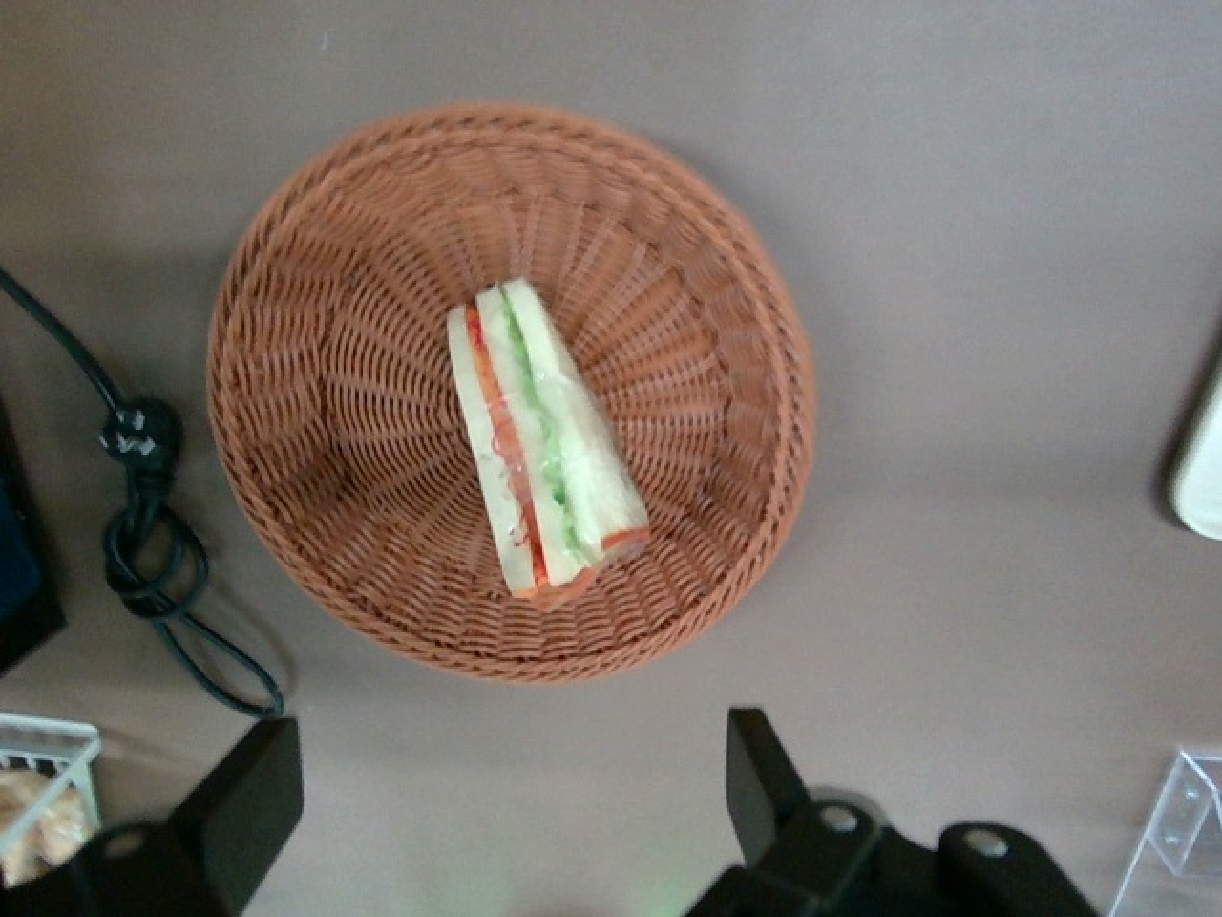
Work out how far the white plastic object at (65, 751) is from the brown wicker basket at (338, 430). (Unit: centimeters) about 33.0 cm
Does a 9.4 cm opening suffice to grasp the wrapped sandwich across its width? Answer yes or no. yes
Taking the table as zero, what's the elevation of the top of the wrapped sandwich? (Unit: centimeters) about 13.5 cm
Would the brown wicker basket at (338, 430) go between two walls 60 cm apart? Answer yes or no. yes
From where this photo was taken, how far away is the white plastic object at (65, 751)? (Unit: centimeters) about 51.0 cm
